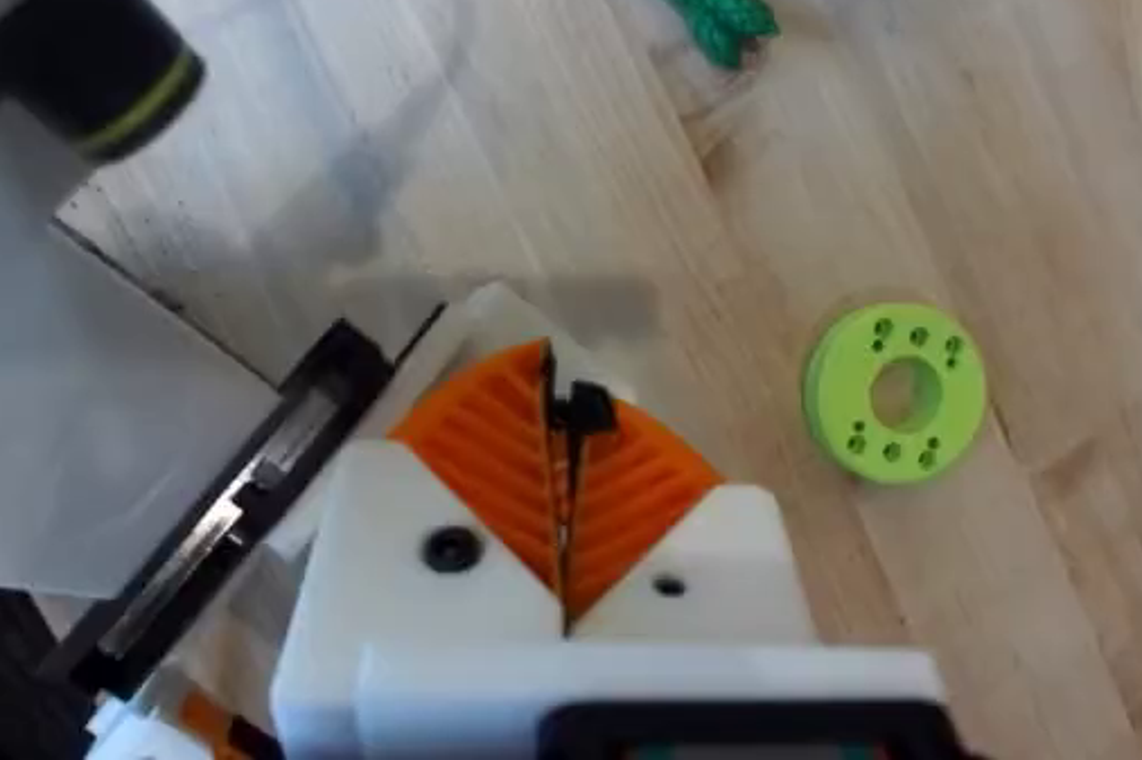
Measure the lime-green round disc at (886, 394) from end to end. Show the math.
Physical size ~ 9.0 cm
Opposite edges: (804, 394), (985, 394)
Apparent size = 985 - 804 = 181 px
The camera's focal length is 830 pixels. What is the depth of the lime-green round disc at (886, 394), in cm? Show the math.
Depth = focal length * physical size / apparent size = 830 * 9.0 / 181 = 41.3 cm
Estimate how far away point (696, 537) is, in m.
0.15
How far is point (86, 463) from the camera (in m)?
0.15
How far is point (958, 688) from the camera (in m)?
0.43
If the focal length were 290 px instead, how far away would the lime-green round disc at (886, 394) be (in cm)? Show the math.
Depth = focal length * physical size / apparent size = 290 * 9.0 / 181 = 14.4 cm
